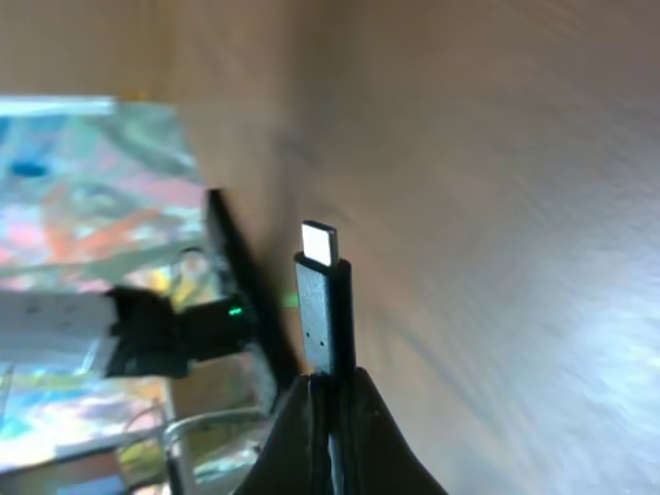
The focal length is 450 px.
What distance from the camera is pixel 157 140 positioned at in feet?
3.02

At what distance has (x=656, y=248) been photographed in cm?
14.5

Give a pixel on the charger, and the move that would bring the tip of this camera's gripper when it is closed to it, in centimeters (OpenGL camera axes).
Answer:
(325, 310), offset (0.2, 2.3, 1.1)

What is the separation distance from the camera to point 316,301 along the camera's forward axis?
8.5 cm

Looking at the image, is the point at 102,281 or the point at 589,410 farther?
the point at 102,281

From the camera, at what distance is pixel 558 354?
18.2 cm

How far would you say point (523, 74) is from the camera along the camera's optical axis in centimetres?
17.8

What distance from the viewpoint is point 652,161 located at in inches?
5.63

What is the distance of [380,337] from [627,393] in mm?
156

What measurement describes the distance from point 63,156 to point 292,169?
0.70 meters

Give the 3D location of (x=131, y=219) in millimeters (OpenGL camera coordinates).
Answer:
(-472, 67, -1043)

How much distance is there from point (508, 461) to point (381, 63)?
0.715ft

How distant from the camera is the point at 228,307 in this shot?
0.48 metres

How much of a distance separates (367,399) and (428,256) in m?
0.17

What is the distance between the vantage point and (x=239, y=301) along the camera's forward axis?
49.0 centimetres

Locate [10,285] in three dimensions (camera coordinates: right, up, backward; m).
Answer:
(-0.756, -0.089, -1.026)

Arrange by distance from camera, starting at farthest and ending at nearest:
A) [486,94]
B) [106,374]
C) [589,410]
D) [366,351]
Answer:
[106,374] → [366,351] → [486,94] → [589,410]

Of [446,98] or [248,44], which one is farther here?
[248,44]
